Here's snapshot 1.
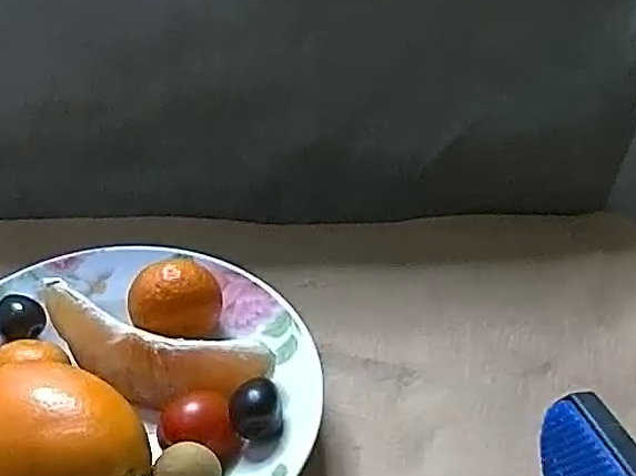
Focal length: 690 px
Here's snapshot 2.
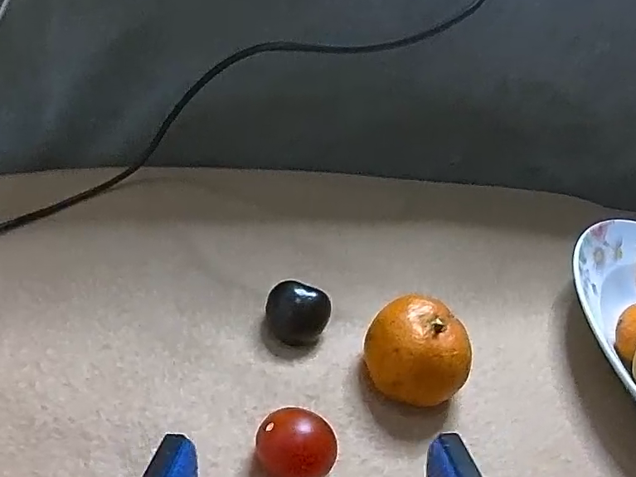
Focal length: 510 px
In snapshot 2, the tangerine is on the right.
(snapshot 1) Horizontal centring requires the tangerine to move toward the right.
